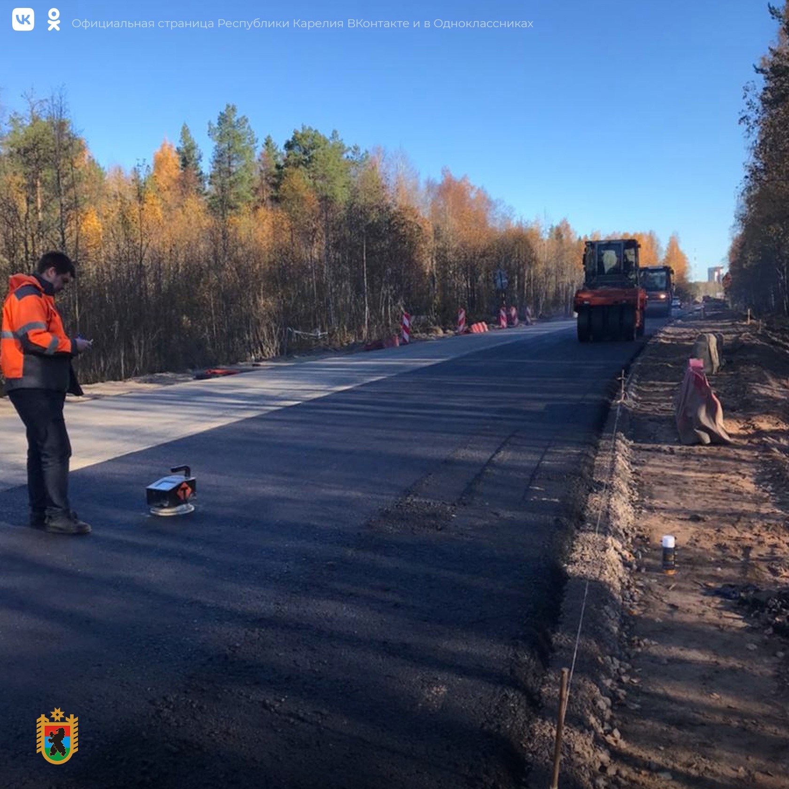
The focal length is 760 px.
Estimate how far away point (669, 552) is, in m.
5.508
